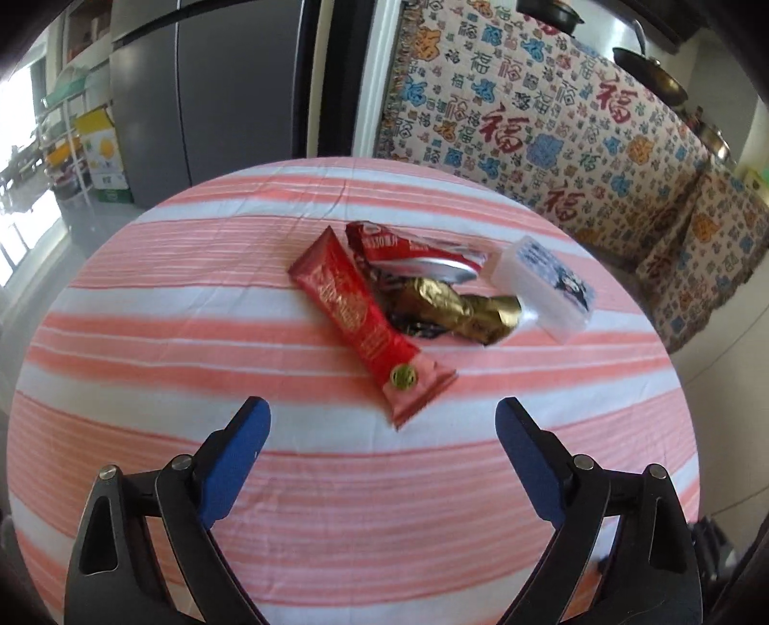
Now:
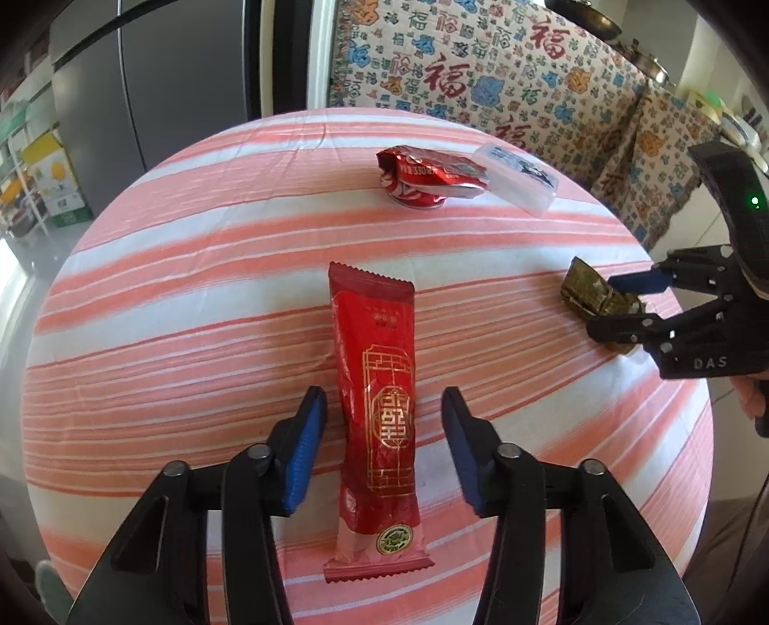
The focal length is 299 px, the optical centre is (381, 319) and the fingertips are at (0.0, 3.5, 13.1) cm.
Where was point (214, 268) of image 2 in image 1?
[171, 368]
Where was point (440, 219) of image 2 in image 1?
[436, 349]
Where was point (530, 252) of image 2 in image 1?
[538, 400]
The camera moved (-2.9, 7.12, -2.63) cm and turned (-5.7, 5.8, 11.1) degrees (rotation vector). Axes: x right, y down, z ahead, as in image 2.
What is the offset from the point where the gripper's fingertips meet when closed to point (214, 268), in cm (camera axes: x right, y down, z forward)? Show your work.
In image 1: (171, 368)
Lens distortion: too large to triangulate
Estimated depth: about 16.1 cm
Right of the camera: about -10.3 cm
Down from the camera: about -3.1 cm
From the fingertips = (right, down, depth) - fingertips = (-10.3, -3.1, 16.1) - (0.0, 3.5, 13.1) = (-10.3, -6.6, 3.0) cm
Is that point where the fingertips would close? no
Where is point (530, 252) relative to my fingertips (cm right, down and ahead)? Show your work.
In image 1: (538, 400)
Lens distortion: too large to triangulate
Estimated depth: about 21.6 cm
Right of the camera: about 12.0 cm
Down from the camera: about -5.4 cm
From the fingertips = (right, down, depth) - fingertips = (12.0, -5.4, 21.6) - (0.0, 3.5, 13.1) = (12.0, -8.9, 8.5) cm
Is that point where the fingertips would close? no
